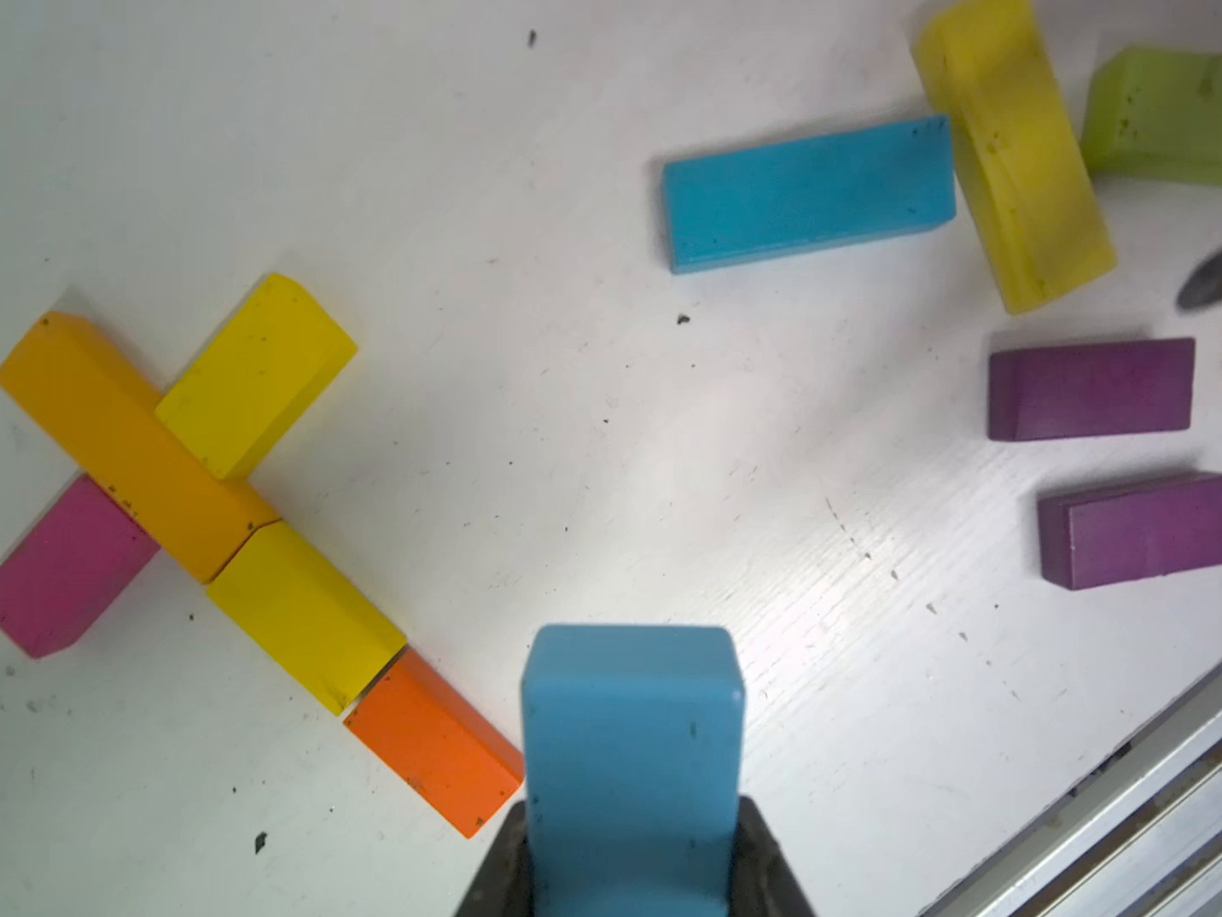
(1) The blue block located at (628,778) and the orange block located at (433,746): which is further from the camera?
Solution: The orange block
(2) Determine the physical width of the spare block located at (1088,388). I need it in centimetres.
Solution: 2.9 cm
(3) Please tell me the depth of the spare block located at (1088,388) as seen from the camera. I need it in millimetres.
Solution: 188 mm
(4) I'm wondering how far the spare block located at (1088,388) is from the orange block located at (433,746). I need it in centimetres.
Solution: 24.9 cm
